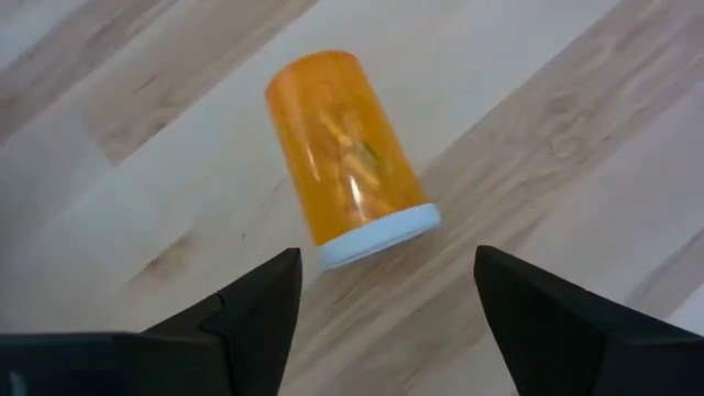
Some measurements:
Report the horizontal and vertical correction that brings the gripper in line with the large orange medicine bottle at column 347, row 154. 1cm to the left; 3cm up.
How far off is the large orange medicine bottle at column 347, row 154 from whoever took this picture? 11cm.
